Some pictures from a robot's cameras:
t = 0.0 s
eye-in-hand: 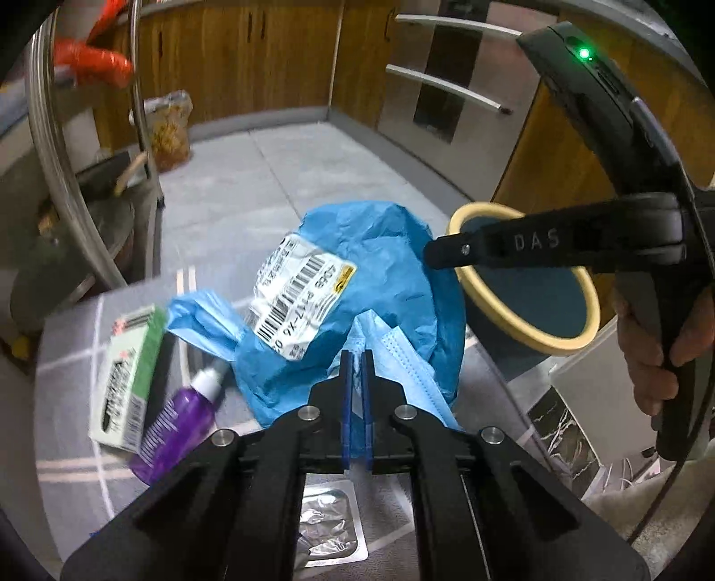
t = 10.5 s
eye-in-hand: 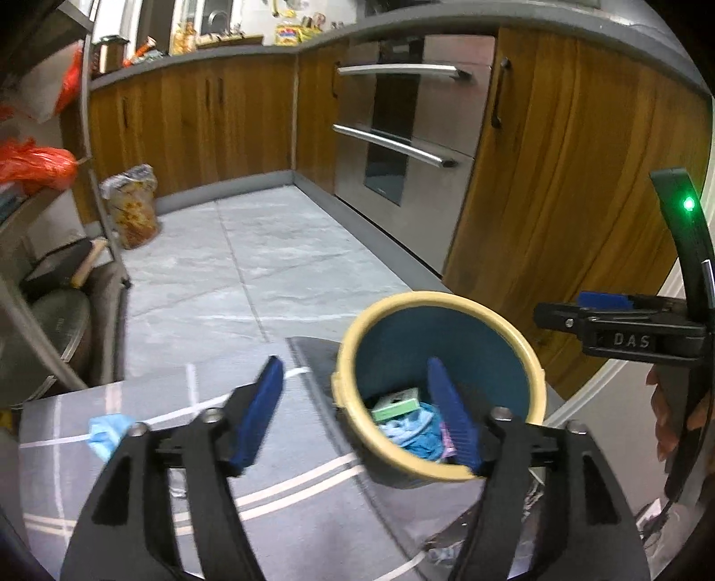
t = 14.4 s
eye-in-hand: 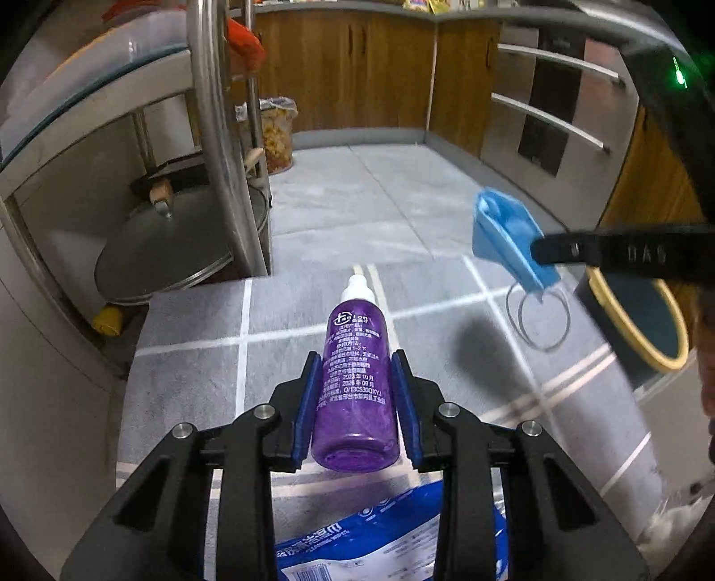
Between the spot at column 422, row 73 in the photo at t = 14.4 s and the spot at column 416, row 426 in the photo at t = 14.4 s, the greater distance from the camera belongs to the spot at column 422, row 73 in the photo at t = 14.4 s.
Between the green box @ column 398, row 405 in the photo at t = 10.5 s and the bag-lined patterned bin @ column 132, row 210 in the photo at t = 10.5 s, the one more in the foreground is the green box.
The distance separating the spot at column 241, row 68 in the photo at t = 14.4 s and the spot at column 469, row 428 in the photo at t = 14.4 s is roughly 46.0 cm.
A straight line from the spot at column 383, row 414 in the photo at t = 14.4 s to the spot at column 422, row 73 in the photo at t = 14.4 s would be 153.3 cm long.
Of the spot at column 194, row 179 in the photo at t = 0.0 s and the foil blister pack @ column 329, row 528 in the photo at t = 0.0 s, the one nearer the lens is the foil blister pack @ column 329, row 528 in the photo at t = 0.0 s.
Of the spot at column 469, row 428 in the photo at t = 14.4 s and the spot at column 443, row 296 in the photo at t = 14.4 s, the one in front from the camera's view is the spot at column 469, row 428 in the photo at t = 14.4 s.
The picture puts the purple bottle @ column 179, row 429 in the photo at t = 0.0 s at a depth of 15.0 cm.
